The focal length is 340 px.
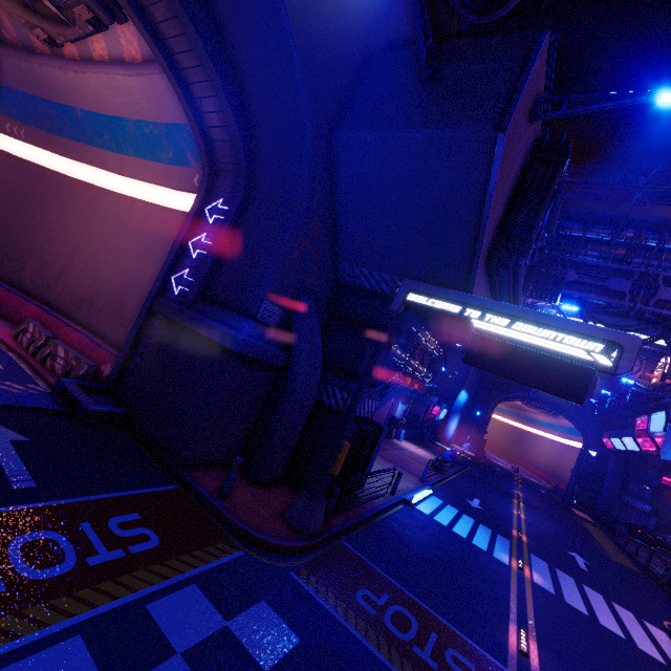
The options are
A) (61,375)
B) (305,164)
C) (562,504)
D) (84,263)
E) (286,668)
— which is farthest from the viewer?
(562,504)

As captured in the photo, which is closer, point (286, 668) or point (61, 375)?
point (286, 668)

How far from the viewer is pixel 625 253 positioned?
2011cm

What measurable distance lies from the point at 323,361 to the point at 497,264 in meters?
6.73

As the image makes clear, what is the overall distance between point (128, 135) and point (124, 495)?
601 inches

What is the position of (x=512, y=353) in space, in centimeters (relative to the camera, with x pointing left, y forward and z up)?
(-402, 763, -42)

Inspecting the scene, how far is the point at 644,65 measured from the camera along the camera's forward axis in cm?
5397

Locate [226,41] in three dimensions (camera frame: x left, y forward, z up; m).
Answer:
(3.02, 9.34, 8.18)

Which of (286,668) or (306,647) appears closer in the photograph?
(286,668)

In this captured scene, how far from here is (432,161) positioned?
28.9 feet

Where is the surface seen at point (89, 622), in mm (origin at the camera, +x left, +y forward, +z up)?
(3312, 4520, -3863)

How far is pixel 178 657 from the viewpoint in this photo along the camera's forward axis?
15.0ft

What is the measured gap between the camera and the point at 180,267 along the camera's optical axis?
1228 centimetres

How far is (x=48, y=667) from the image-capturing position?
12.7ft

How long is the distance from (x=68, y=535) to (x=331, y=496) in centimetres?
594

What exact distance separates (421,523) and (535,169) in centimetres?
1314

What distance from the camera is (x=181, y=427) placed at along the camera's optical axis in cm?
955

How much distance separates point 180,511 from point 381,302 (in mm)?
8444

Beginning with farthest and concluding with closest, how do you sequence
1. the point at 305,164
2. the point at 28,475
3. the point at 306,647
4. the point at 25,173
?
1. the point at 25,173
2. the point at 305,164
3. the point at 28,475
4. the point at 306,647

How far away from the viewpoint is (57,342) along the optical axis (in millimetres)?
12469

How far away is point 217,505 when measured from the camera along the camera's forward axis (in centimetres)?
813

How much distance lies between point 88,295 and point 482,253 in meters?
16.4
